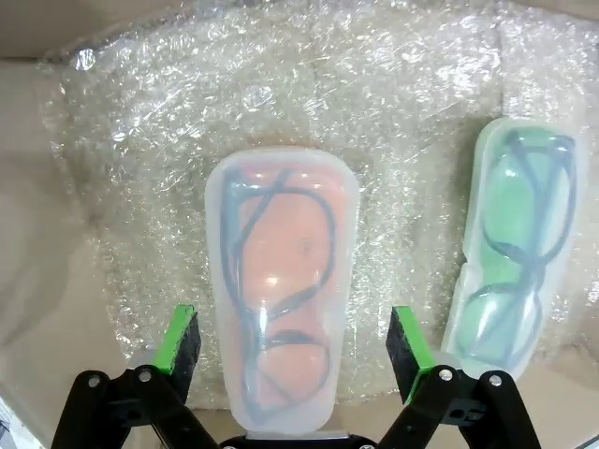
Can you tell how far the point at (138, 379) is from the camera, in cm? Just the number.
9
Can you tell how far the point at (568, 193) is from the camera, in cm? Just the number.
13
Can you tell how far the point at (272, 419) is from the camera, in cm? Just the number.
19
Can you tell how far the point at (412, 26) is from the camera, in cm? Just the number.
12
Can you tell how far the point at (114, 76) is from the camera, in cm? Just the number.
13
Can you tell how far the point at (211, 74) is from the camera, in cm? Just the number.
13
